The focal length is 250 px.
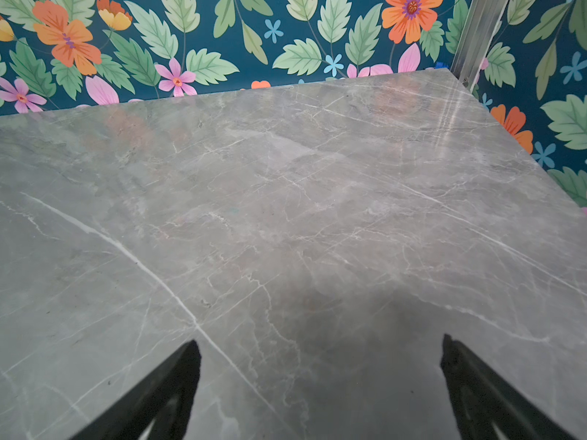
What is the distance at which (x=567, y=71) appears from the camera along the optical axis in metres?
0.238

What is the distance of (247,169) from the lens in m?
0.274

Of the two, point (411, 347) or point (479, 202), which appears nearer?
point (411, 347)

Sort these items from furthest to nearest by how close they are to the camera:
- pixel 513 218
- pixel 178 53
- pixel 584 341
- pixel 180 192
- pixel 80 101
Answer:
pixel 80 101 > pixel 178 53 > pixel 180 192 > pixel 513 218 > pixel 584 341

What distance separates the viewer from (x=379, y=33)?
359 mm

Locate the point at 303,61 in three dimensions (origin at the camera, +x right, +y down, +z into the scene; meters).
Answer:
(0.017, -0.238, 0.389)

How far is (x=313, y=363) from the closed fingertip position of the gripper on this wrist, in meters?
0.072

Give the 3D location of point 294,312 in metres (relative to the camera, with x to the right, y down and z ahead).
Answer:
(0.002, 0.061, 0.177)

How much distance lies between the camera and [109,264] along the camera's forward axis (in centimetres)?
22.5

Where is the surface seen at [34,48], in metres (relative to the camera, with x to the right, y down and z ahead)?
(-0.362, -0.228, 0.389)

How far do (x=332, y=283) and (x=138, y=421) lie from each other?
128 millimetres

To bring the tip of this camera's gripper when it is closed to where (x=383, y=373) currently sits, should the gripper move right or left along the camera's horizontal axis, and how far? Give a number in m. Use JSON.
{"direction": "right", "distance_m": 0.045}

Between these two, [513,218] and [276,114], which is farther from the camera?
[276,114]

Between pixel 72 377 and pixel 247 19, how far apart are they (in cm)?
40.8

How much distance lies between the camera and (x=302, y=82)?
0.413 meters

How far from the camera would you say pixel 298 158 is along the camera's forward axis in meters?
0.275

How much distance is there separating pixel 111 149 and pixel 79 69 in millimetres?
182

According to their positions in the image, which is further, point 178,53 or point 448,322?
point 178,53

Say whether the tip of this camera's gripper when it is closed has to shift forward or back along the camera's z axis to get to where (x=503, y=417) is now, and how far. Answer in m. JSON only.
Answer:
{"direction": "back", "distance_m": 0.036}

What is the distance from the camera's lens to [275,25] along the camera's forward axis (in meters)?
0.357

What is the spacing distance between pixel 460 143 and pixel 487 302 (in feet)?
0.571

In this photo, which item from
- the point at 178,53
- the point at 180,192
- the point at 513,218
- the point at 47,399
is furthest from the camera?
the point at 178,53

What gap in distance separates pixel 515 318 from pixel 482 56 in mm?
394

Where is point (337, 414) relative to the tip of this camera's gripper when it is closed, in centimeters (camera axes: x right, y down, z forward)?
(1.5, 5.5, 4.5)

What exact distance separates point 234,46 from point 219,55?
2.8 centimetres

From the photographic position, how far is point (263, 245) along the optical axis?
0.214 metres

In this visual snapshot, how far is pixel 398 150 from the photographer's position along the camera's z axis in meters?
0.262
